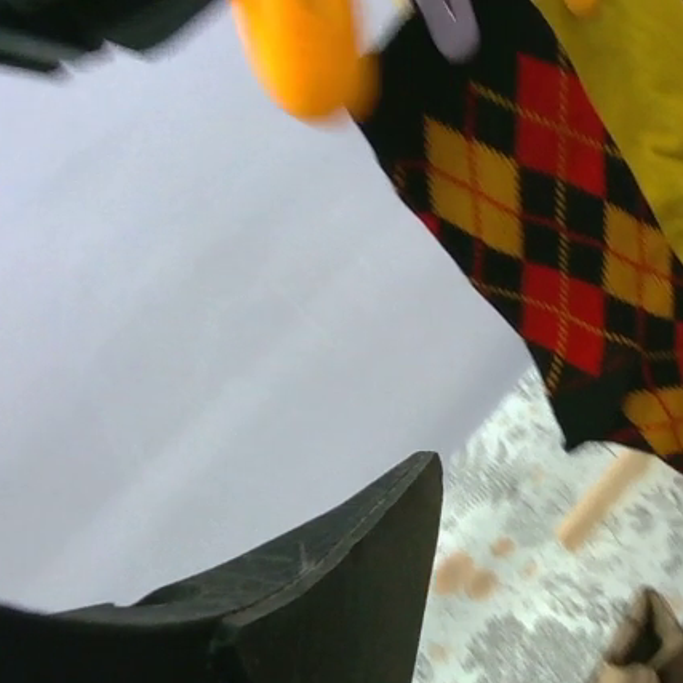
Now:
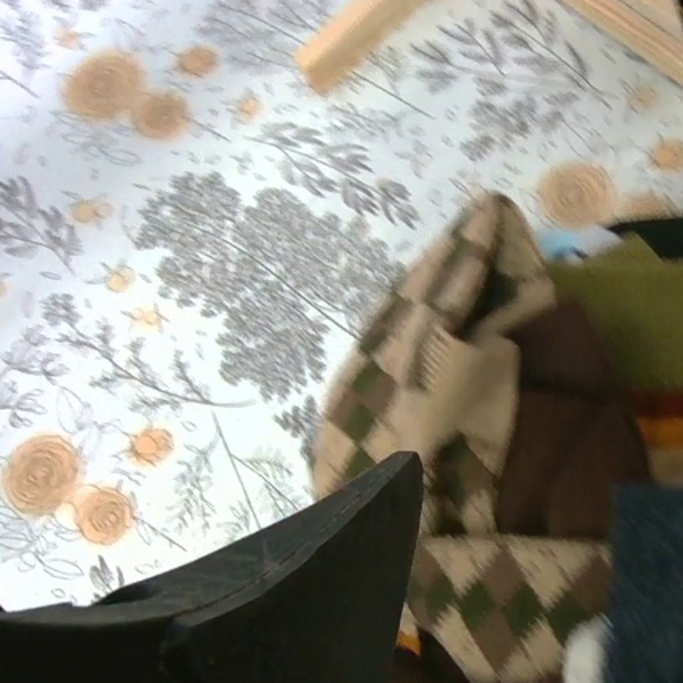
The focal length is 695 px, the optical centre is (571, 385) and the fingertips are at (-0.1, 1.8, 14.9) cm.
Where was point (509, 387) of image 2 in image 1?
out of view
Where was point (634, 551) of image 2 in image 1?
out of view
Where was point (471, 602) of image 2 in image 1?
out of view
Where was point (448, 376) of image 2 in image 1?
out of view
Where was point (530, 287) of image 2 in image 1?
[669, 638]
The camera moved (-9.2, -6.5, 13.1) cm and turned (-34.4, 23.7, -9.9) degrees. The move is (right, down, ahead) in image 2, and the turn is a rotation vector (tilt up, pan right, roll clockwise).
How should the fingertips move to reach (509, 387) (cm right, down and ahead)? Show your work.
In image 1: out of view, so can't triangulate
Depth ≈ 19.9 cm
Right of the camera = (x - centre x) * depth / focal length = (509 - 571) * 19.9 / 695 = -1.8 cm
Down from the camera = (y - centre y) * depth / focal length = (387 - 385) * 19.9 / 695 = 0.1 cm
Offset = (right, down, depth) - fingertips = (-1.8, 0.1, 19.9) - (-0.1, 1.8, 14.9) = (-1.7, -1.7, 5.0) cm
If I closed now, would that point be between the fingertips? no
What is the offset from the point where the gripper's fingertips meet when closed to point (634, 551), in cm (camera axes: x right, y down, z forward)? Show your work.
In image 1: out of view, so can't triangulate
Depth ≈ 17.4 cm
Right of the camera = (x - centre x) * depth / focal length = (634 - 571) * 17.4 / 695 = 1.6 cm
Down from the camera = (y - centre y) * depth / focal length = (551 - 385) * 17.4 / 695 = 4.2 cm
Offset = (right, down, depth) - fingertips = (1.6, 4.2, 17.4) - (-0.1, 1.8, 14.9) = (1.7, 2.4, 2.5) cm
If I closed now, would that point be between the fingertips? no
